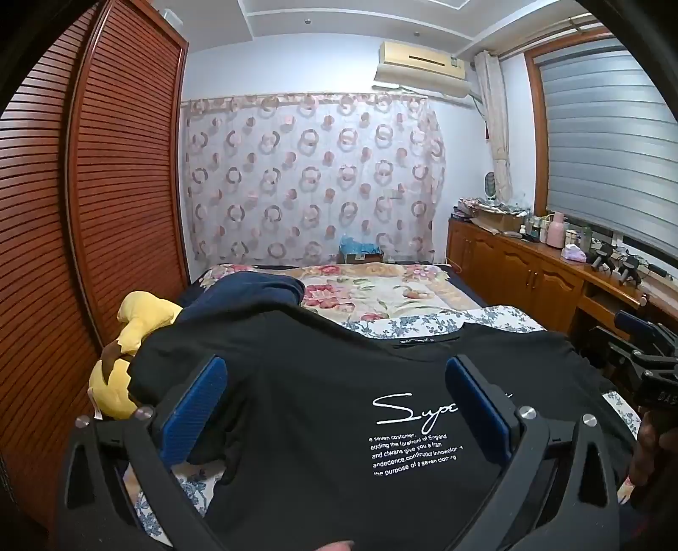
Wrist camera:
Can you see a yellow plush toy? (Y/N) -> Y
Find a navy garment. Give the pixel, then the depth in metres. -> [250, 293], 0.369 m
